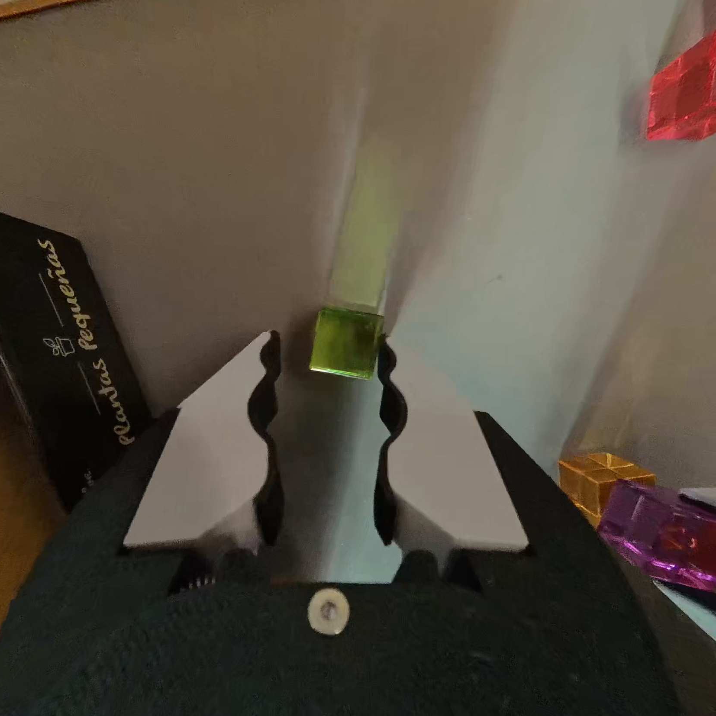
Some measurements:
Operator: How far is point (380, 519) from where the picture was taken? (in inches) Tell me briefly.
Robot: The range from the camera to point (380, 519) is 3.3 inches.
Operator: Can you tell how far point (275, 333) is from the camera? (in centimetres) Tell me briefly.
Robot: Point (275, 333) lies at roughly 14.0 centimetres from the camera.
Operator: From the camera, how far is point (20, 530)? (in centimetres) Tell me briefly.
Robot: The estimated depth of point (20, 530) from the camera is 9.1 centimetres.
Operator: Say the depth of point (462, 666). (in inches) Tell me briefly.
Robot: Point (462, 666) sits 1.7 inches from the camera.
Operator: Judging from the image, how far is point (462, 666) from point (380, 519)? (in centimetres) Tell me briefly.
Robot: The distance separating point (462, 666) and point (380, 519) is roughly 4.0 centimetres.
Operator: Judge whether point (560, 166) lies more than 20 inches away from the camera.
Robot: no
